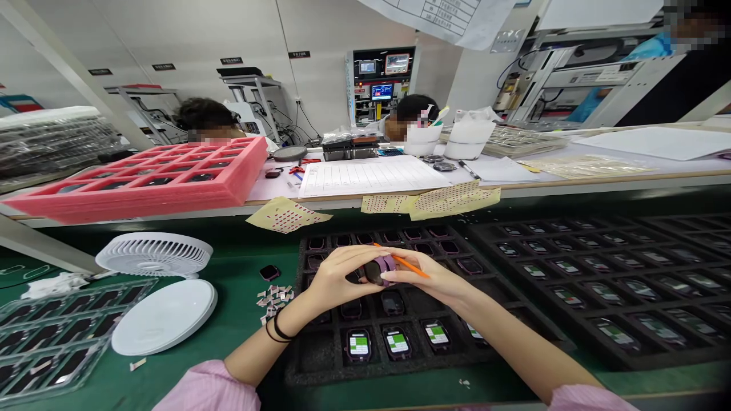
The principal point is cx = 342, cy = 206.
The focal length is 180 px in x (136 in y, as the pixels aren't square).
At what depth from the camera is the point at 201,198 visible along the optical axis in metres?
0.306

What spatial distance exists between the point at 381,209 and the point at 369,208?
0.027 meters

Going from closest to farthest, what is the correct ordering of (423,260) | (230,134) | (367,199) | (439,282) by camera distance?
(439,282)
(423,260)
(367,199)
(230,134)

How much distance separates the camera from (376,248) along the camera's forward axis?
0.250m

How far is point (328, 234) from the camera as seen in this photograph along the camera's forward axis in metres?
0.537

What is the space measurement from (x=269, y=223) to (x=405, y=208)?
0.311 metres

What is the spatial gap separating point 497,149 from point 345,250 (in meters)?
0.551

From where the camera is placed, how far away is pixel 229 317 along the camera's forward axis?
37.3 centimetres

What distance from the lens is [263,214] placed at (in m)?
0.396

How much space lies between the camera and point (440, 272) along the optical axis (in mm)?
223

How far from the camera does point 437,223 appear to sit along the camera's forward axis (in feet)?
1.853

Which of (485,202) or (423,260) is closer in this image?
(423,260)

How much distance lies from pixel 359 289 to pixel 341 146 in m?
0.480

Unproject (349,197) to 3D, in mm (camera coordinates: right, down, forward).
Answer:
(14, -24, 358)

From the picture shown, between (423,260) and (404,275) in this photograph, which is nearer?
(404,275)

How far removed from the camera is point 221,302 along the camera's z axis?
1.322ft

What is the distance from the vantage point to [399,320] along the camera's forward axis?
318 millimetres

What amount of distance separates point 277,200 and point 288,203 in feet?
0.078

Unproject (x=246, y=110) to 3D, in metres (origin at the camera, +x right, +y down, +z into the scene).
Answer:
(-1.013, -1.362, 1.925)

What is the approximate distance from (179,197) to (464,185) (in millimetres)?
508

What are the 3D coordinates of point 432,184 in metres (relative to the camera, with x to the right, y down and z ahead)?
(0.178, -0.059, 0.360)

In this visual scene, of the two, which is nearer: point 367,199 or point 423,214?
point 367,199

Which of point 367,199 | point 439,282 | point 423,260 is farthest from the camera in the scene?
point 367,199
